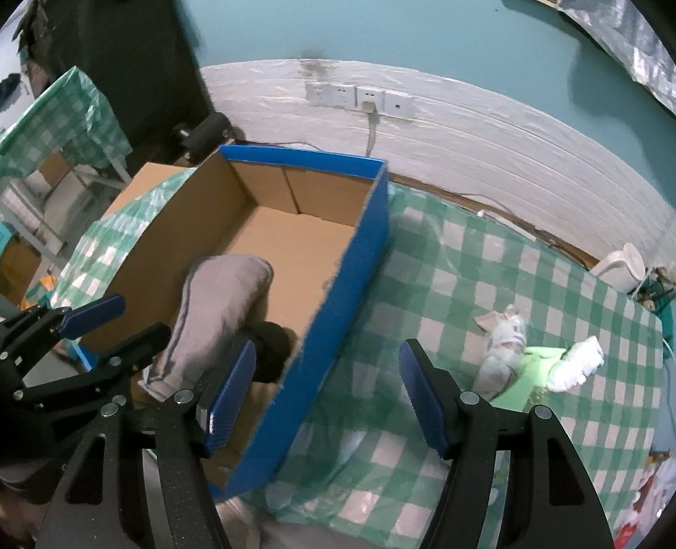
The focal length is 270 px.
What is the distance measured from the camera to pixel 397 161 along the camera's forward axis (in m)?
0.817

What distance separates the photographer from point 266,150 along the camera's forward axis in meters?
0.274

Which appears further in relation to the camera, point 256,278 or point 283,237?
point 283,237

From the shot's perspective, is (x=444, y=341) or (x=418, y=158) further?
(x=418, y=158)

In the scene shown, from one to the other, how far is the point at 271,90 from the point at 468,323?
914 millimetres

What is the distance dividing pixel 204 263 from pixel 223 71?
0.885 meters

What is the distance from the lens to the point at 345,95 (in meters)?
0.682

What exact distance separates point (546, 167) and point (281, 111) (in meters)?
0.872

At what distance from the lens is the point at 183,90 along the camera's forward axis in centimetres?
74.0

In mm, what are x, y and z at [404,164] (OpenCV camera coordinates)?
(218, -355, 817)

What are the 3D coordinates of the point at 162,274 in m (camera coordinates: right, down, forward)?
(-0.210, -0.001, 0.280)

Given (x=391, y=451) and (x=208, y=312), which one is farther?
(x=208, y=312)

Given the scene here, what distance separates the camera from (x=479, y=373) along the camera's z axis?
0.790 ft

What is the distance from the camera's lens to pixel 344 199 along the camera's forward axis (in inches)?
11.66

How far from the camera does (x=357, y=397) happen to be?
9.54 inches

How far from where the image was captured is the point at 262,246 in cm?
34.7

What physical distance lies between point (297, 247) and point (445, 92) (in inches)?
22.80

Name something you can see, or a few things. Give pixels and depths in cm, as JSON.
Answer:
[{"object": "green-checked tablecloth", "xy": [492, 289], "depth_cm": 29.7}]
